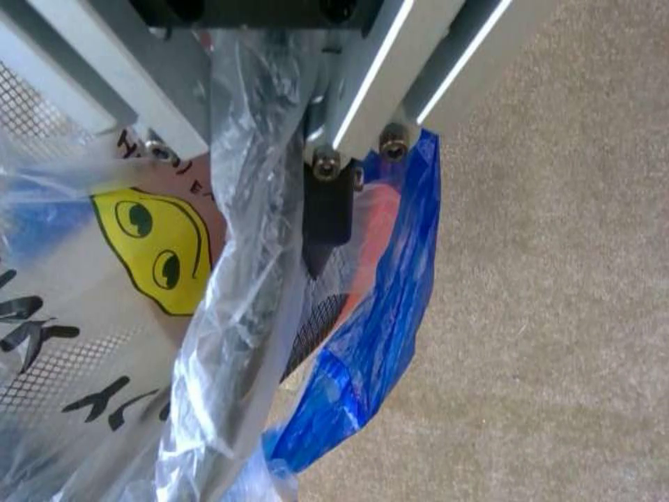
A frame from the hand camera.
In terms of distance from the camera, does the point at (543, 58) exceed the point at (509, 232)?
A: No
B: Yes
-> A
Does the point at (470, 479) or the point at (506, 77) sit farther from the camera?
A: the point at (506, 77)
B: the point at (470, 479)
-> B
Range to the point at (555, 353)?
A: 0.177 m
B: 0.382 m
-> B
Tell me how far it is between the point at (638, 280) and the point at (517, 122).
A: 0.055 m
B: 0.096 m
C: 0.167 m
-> C
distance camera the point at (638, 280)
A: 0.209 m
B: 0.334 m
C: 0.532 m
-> B
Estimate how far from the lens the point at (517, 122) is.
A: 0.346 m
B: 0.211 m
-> A
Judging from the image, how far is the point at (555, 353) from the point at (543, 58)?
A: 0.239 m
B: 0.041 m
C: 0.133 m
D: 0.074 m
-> A
